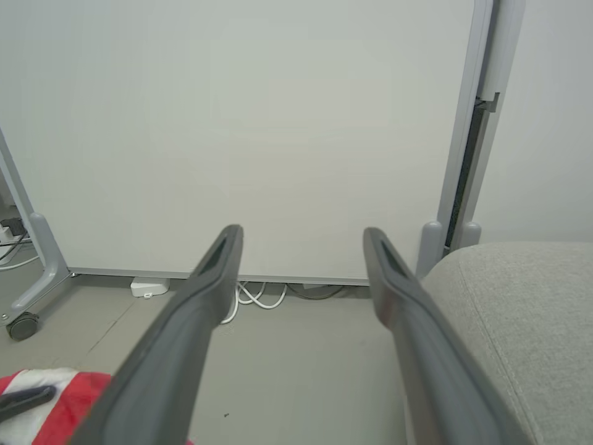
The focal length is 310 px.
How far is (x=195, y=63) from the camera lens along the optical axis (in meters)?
0.545

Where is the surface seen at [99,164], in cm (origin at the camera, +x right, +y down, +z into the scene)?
(-43.1, -12.6, 66.5)

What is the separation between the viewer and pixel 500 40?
0.470 m

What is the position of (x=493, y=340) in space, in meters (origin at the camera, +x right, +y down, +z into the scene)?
(0.171, 0.103, 0.254)

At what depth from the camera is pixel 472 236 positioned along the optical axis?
24.90 inches

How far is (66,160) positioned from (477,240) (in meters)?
0.916

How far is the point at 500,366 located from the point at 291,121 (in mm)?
489

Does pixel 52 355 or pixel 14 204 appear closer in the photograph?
pixel 52 355

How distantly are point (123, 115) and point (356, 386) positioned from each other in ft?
2.303

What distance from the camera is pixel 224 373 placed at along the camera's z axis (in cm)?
61.0

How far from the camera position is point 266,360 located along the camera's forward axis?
0.634 meters

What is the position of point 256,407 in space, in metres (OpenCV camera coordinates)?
(-0.074, 0.335, 0.546)

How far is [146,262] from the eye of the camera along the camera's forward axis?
78.4 centimetres

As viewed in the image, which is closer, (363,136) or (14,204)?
(363,136)

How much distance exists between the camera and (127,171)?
0.666 metres

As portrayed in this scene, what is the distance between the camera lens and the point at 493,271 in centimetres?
32.3

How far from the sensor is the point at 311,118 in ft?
1.855

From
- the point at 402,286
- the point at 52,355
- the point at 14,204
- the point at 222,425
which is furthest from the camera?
the point at 14,204

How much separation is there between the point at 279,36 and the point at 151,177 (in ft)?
1.288

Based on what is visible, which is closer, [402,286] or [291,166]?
[402,286]

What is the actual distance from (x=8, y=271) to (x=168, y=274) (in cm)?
61.9

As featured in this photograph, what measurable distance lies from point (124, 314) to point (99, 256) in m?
0.165

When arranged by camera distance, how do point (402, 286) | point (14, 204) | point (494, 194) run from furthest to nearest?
point (14, 204)
point (494, 194)
point (402, 286)
